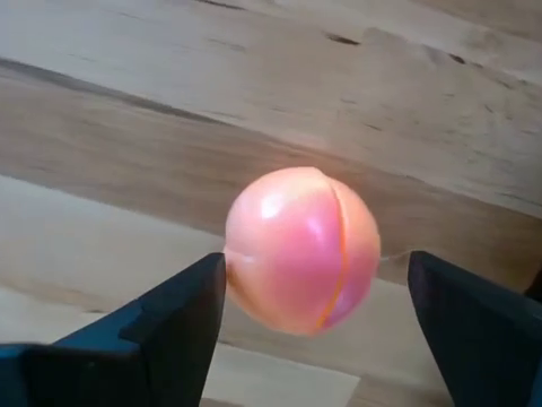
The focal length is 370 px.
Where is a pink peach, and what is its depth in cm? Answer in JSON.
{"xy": [303, 249], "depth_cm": 10.4}
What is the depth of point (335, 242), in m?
0.10
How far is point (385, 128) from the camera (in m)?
0.13
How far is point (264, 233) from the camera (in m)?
0.11
